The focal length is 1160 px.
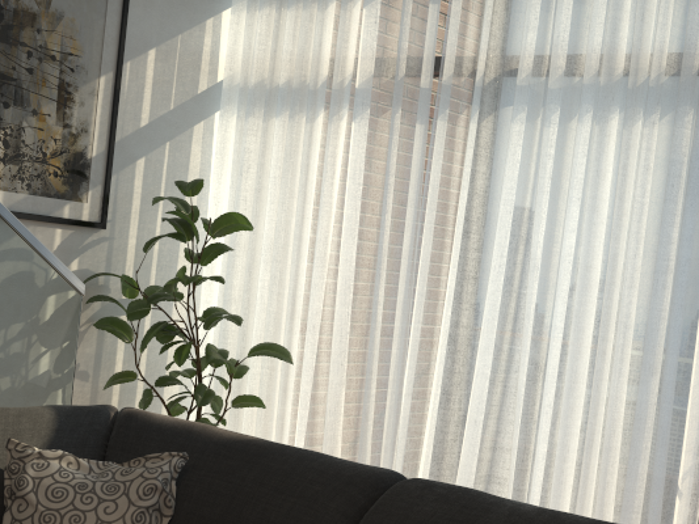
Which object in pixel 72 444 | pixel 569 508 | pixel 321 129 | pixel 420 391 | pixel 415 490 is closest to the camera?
pixel 415 490

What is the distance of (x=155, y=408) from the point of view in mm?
4985

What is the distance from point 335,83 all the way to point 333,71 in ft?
0.16

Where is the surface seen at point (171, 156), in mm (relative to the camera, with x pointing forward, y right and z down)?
(4943, -733, -433)

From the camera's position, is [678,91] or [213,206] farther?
[213,206]

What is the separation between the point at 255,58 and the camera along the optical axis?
4888mm

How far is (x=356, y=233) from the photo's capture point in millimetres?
4519

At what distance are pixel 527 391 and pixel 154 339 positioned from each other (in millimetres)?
1752

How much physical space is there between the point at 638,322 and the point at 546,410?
443 millimetres

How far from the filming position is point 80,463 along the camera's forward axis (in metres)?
2.65

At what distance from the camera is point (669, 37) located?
3.76m

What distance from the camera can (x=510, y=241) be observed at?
4069 millimetres

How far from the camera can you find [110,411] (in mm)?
3054

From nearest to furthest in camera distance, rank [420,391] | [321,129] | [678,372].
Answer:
[678,372] → [420,391] → [321,129]

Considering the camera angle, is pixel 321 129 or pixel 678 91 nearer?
pixel 678 91

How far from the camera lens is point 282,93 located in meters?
4.79

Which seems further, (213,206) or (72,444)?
(213,206)

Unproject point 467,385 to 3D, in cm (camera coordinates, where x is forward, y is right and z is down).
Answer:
(422, 43, 45)

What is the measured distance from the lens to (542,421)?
155 inches

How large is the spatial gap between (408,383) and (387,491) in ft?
6.23

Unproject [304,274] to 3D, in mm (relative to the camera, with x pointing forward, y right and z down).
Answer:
(4726, -177, 52)

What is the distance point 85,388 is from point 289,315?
858 mm

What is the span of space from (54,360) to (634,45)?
2.06m
